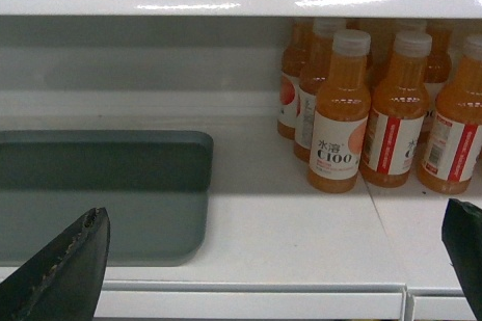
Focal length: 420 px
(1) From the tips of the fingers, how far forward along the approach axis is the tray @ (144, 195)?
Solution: 319 millimetres.
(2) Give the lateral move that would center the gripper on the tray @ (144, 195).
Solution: 129 millimetres left.
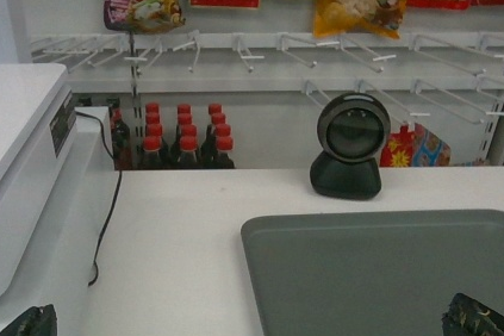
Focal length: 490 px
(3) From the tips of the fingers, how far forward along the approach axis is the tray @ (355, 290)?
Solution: 304 millimetres.
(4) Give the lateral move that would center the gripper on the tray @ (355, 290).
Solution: 144 millimetres right.
